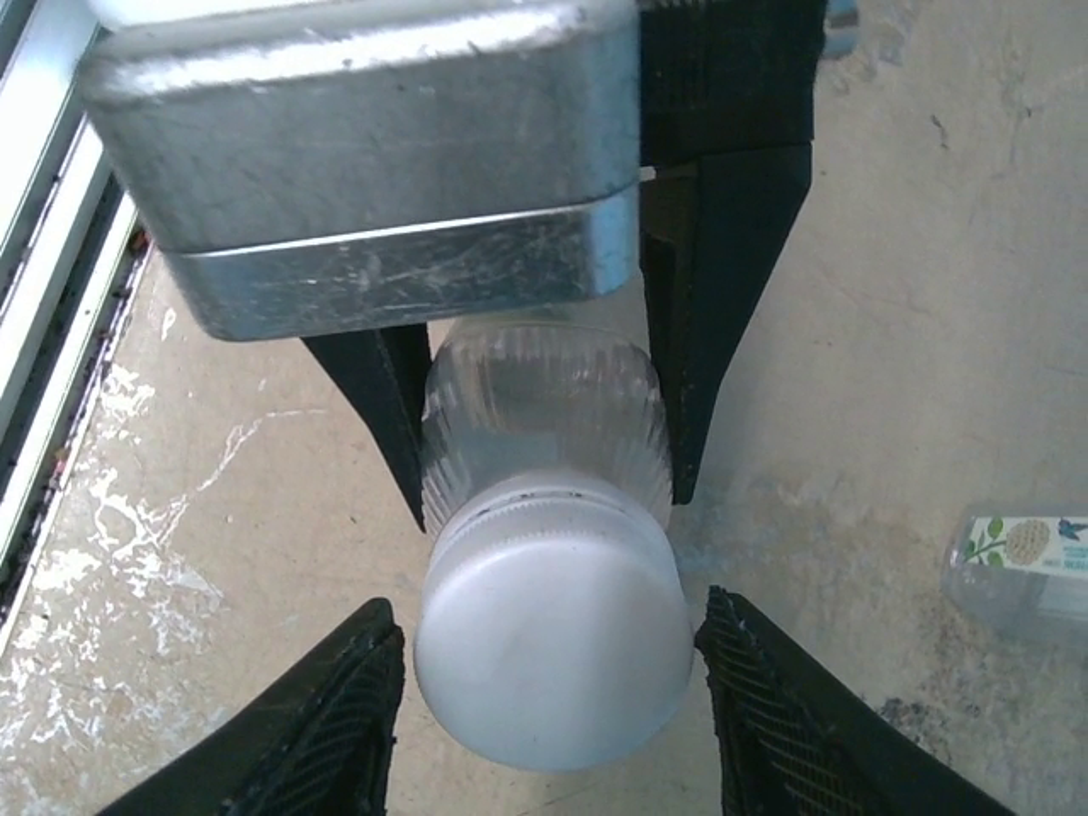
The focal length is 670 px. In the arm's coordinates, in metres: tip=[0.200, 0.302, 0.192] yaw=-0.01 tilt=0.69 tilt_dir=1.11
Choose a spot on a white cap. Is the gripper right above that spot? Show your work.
White cap: at (553, 636)
Spot straight below the gripper: (554, 631)
Error right in the image ≈ -0.002 m
Error up in the image ≈ 0.000 m
Image right, in the arm's axes = (cos(yaw), sin(yaw)) = (cos(-0.01), sin(-0.01)) = (1.000, -0.010)
Image up, in the arm's axes = (-sin(yaw), cos(yaw)) = (0.010, 1.000)
Move = error right · image right + error up · image up = -0.002 · (1.000, -0.010) + 0.000 · (0.010, 1.000) = (-0.002, 0.000) m
Goal = tip + move = (0.200, 0.302) + (-0.002, 0.000) = (0.198, 0.302) m
Distance to move = √((-0.002)² + 0.000²) = 0.002 m
Lined up (within 0.02 m)? 0.002 < 0.02, so yes
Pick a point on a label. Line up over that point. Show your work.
Label: at (1014, 543)
Spot straight below the gripper: (554, 631)
Error right in the image ≈ 0.286 m
Error up in the image ≈ -0.006 m, ignoring height (the point only appears above the landing spot because of the viewpoint)
Image right, in the arm's axes = (cos(yaw), sin(yaw)) = (cos(-0.01), sin(-0.01)) = (1.000, -0.010)
Image up, in the arm's axes = (-sin(yaw), cos(yaw)) = (0.010, 1.000)
Move = error right · image right + error up · image up = 0.286 · (1.000, -0.010) + (-0.006) · (0.010, 1.000) = (0.286, -0.009) m
Goal = tip + move = (0.200, 0.302) + (0.286, -0.009) = (0.486, 0.293) m
Distance to move = √(0.286² + (-0.009)²) = 0.286 m
Lined up before the move (within 0.02 m)? 0.286 ≥ 0.02, so no
